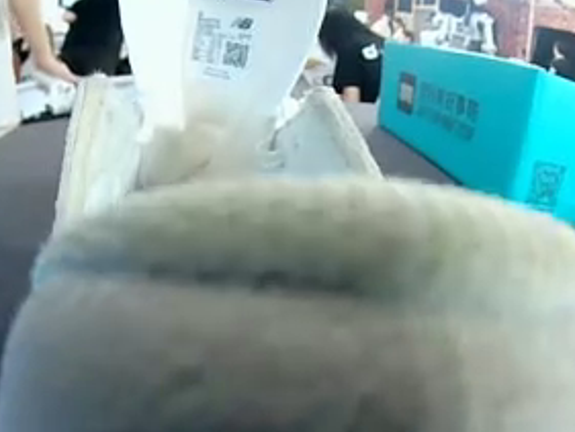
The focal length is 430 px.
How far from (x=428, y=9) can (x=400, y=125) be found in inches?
189.16

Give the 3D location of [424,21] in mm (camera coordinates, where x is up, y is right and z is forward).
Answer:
(2381, 1603, 4582)

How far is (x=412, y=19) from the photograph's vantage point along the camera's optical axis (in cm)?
476.5

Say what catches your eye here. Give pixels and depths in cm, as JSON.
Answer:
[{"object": "tongue", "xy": [226, 9], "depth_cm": 14.3}]

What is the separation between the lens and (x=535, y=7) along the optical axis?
4.350m

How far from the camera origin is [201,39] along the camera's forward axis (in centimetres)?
15.0

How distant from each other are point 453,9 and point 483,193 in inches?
183.98

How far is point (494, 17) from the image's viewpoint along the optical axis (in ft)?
12.717

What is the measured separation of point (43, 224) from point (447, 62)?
1.427ft

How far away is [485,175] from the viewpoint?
0.386 metres

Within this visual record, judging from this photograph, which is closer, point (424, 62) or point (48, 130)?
point (424, 62)

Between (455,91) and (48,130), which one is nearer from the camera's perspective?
(455,91)

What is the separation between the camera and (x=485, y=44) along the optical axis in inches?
147.31

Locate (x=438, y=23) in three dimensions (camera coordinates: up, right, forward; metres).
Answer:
(2.264, 1.690, 4.351)

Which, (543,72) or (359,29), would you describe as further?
(359,29)

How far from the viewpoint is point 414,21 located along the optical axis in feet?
15.512

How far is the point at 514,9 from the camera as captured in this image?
4.058 meters

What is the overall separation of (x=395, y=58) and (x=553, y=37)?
5301 mm
